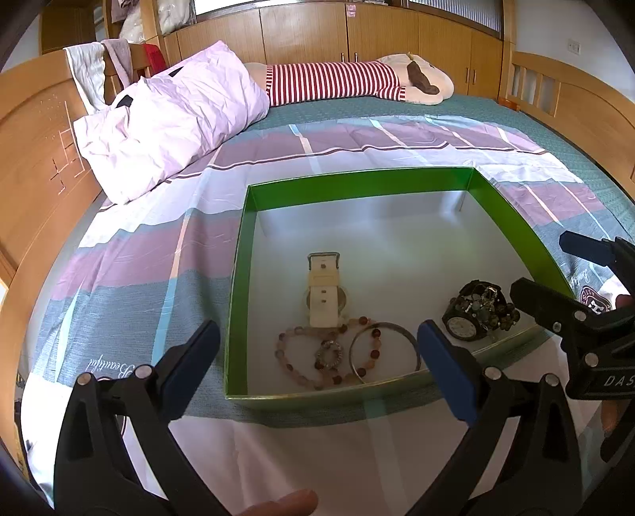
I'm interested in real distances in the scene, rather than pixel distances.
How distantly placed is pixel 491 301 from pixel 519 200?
0.270 m

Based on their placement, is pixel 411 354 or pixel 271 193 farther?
pixel 271 193

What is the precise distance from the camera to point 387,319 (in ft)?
0.674

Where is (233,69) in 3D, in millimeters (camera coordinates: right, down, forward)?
(-238, -518, 517)

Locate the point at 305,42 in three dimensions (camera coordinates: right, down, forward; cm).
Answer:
(-5.1, -92.6, 77.9)

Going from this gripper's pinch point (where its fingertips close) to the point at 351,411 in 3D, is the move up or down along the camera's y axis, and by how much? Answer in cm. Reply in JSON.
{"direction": "down", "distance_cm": 8.4}

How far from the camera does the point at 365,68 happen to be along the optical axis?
74.0 cm

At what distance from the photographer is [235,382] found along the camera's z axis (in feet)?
0.406

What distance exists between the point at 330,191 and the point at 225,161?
12.15 inches

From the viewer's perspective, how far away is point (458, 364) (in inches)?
2.72

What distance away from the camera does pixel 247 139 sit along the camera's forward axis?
0.529 metres

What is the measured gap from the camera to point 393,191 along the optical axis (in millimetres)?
263

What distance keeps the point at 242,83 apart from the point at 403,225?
59.3 centimetres

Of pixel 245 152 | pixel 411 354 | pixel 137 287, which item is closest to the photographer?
pixel 411 354

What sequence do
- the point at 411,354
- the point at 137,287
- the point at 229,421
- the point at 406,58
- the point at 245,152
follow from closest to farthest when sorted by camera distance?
the point at 229,421
the point at 411,354
the point at 137,287
the point at 245,152
the point at 406,58

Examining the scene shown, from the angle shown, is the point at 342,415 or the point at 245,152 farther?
the point at 245,152

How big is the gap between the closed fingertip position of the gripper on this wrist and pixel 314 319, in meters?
0.027

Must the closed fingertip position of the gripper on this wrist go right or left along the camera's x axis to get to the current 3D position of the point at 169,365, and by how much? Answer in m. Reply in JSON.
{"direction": "left", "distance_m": 0.051}

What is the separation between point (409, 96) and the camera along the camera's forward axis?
0.718 meters

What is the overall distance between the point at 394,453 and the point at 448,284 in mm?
168

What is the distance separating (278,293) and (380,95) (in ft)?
2.897

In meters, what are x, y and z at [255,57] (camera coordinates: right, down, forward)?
(-0.271, -0.855, 0.790)

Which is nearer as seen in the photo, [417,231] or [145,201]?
[417,231]

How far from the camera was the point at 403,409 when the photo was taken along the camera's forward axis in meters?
0.150

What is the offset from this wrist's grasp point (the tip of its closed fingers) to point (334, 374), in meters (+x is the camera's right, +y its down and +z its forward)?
(0.013, 0.060, 0.044)

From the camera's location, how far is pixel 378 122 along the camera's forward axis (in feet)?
1.791

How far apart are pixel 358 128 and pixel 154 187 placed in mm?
483
